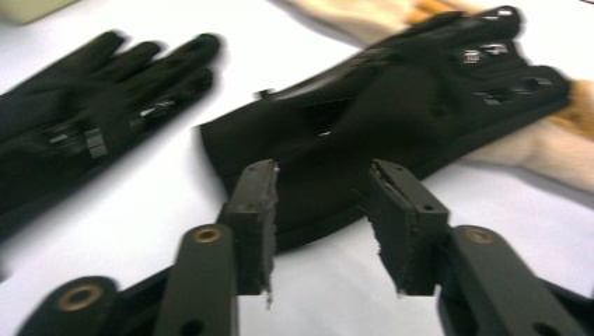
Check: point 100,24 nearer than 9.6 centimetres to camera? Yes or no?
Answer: no
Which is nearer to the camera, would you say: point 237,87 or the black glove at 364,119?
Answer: the black glove at 364,119
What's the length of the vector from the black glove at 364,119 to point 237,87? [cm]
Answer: 9.6 centimetres
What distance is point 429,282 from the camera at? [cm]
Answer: 7.5 centimetres
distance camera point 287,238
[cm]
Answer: 14.2 centimetres
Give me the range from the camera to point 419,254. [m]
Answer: 0.073 metres
